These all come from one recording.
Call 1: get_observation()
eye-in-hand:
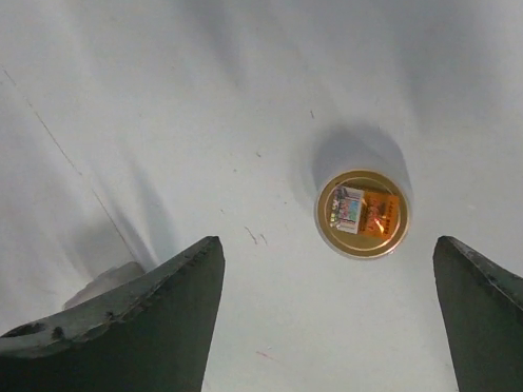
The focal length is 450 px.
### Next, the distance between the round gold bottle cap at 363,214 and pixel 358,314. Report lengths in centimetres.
5.5 centimetres

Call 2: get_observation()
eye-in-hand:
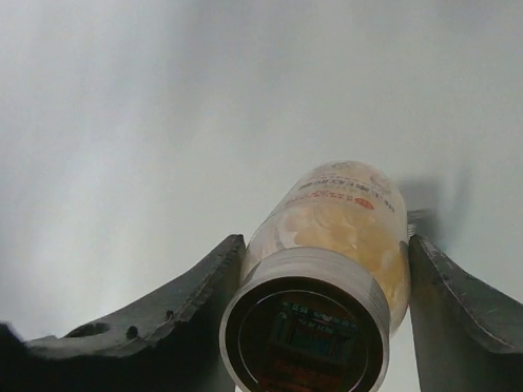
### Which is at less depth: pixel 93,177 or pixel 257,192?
Pixel 257,192

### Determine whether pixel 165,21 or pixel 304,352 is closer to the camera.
Pixel 304,352

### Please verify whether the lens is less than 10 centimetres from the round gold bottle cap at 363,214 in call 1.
No

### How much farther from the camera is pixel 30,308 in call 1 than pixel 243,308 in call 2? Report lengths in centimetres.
17.8 centimetres

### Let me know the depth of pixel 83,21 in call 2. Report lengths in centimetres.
57.9 centimetres

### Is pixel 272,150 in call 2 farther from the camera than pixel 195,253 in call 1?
Yes

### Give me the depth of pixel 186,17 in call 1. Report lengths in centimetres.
19.9 centimetres

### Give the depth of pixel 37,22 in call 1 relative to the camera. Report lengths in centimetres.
23.0 centimetres

